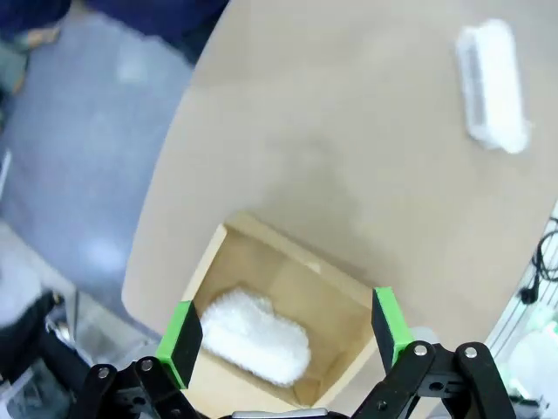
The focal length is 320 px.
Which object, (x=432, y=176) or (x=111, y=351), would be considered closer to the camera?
(x=432, y=176)

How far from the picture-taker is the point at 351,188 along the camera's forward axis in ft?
1.392

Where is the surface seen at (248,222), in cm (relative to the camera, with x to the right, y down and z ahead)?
(-4.4, 1.0, 42.2)

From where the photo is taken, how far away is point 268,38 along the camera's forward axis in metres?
0.407

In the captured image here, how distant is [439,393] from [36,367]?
2.145m

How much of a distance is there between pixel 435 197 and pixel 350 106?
0.172m

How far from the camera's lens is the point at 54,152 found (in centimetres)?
157.1

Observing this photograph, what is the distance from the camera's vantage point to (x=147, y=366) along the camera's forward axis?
9.2 cm

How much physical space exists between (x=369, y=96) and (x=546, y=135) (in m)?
0.298

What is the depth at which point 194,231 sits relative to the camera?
47.3cm

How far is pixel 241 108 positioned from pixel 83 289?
1836mm

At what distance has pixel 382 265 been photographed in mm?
434

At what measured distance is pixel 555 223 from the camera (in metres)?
0.487

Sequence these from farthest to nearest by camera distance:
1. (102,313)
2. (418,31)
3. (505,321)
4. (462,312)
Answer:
(102,313) > (505,321) > (462,312) > (418,31)

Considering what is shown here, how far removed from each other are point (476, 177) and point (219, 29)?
0.435m

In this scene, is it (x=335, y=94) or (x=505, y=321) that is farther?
(x=505, y=321)

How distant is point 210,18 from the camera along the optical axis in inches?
20.91

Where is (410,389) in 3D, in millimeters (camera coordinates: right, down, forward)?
(37, 51, 77)

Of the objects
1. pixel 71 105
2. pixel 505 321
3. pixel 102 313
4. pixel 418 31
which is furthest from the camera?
pixel 102 313

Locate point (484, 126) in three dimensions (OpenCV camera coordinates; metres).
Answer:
(0.247, -0.108, 0.322)

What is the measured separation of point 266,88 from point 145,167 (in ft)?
4.080

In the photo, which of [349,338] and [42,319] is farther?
[42,319]

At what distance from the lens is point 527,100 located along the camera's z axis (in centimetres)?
35.5
